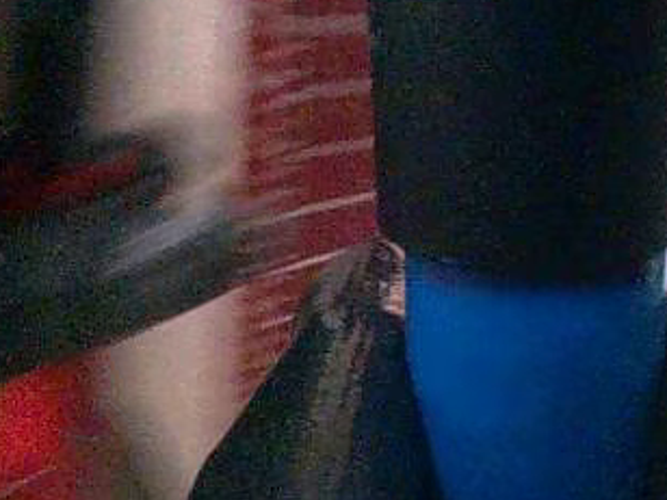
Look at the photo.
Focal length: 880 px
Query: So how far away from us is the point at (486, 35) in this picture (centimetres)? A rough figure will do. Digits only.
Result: 6
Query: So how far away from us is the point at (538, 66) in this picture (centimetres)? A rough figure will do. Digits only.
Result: 5
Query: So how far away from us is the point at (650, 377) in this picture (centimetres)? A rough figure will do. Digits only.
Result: 6
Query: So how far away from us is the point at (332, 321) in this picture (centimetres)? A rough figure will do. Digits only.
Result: 8
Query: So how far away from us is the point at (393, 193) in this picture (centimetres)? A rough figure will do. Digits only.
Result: 7
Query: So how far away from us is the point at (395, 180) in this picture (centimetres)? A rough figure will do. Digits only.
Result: 7
